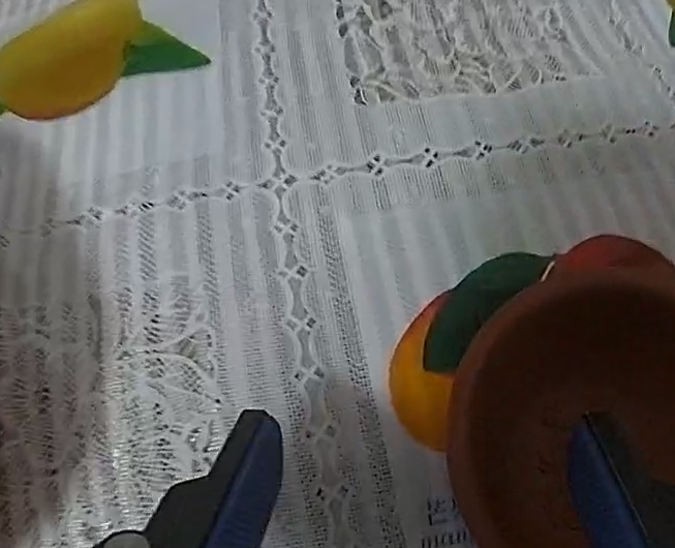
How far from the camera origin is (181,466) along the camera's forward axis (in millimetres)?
139

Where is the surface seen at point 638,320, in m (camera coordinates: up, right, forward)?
(-0.010, 0.063, 0.124)

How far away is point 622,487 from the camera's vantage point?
0.085m

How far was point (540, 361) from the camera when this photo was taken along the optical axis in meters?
0.125

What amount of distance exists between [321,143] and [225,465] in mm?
101

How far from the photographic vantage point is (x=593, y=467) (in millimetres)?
94

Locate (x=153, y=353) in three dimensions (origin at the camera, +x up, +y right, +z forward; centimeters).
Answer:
(-1.9, -4.5, 15.1)

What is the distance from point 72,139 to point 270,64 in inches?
2.58

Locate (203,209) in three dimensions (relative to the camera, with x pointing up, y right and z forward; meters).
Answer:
(0.017, -0.036, 0.168)

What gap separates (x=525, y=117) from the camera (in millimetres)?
177

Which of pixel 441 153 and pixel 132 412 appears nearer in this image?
pixel 132 412

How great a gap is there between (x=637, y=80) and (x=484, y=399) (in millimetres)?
129

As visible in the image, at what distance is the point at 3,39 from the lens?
0.201 m

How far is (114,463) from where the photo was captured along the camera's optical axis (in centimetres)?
14.0

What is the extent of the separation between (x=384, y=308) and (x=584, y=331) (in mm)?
49

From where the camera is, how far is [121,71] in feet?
0.627

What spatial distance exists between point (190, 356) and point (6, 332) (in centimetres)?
5.5

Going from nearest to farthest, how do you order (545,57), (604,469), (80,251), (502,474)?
(604,469)
(502,474)
(80,251)
(545,57)

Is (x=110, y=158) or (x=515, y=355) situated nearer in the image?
(x=515, y=355)

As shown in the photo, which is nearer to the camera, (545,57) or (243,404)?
(243,404)

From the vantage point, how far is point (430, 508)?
5.23 inches

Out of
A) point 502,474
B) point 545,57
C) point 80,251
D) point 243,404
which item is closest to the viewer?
point 502,474

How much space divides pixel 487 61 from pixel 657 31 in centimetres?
6.9
